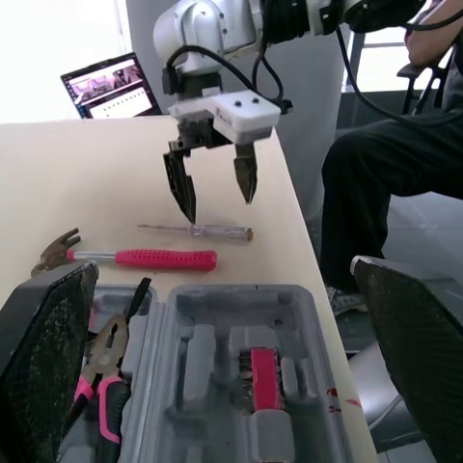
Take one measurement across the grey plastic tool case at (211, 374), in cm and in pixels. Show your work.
True size ≈ 13.9 cm
Edge pixels: (123, 374), (331, 374)
Apparent size = 331 − 123 = 208 px
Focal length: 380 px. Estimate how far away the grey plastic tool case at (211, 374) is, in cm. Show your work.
Depth = focal length × true size / apparent size = 380 × 13.9 / 208 = 25.4 cm
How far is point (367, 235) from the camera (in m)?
1.03
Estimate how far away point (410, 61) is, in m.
1.04
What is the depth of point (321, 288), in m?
0.33
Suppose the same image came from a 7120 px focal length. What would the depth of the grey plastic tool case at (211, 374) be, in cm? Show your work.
Depth = focal length × true size / apparent size = 7120 × 13.9 / 208 = 475.8 cm
